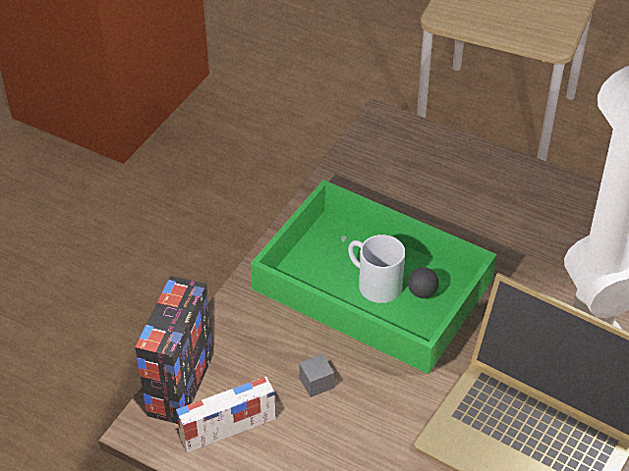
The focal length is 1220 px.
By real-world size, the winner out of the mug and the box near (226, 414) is the box.
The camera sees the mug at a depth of 2.2 meters.
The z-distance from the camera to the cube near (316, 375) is 2.1 meters.
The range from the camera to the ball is 2.3 meters.
